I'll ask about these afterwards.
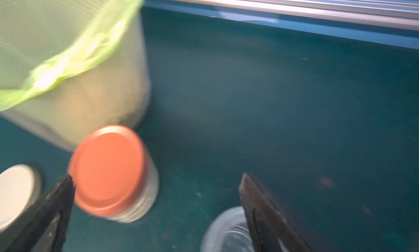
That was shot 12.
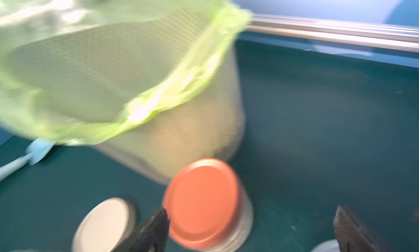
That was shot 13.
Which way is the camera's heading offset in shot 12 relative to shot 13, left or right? Right.
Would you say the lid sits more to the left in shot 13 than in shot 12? No.
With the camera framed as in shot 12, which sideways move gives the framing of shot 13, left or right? Left.
